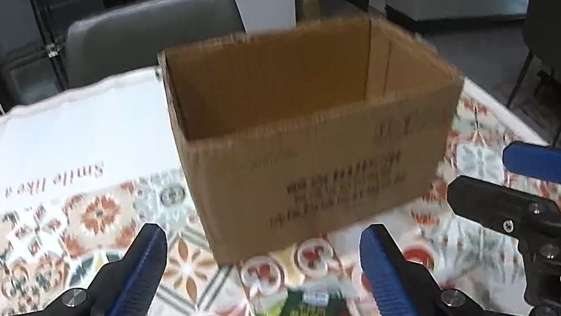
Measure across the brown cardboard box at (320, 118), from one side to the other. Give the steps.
True span ≈ 20.1 cm
Opposite edges: (298, 26), (347, 224)
Span in pixels = √((347 - 298)² + (224 - 26)²) = 204 px
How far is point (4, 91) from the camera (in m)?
1.280
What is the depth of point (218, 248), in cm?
28.1
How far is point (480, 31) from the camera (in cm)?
245.2
